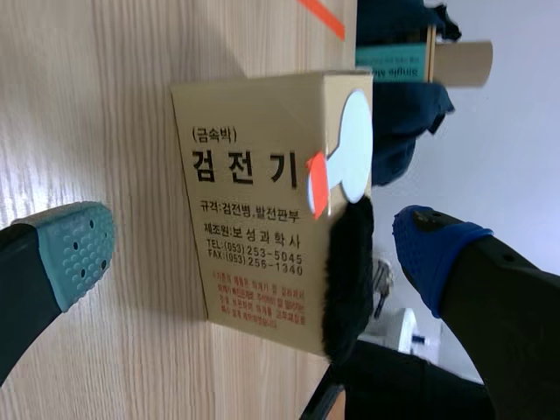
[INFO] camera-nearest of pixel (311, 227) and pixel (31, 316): pixel (31, 316)
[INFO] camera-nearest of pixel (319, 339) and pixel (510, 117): pixel (319, 339)
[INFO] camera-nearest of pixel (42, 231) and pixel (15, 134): pixel (42, 231)
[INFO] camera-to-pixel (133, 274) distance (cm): 19.9
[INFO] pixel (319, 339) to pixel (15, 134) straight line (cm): 19.0
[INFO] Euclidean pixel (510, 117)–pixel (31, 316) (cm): 139.9
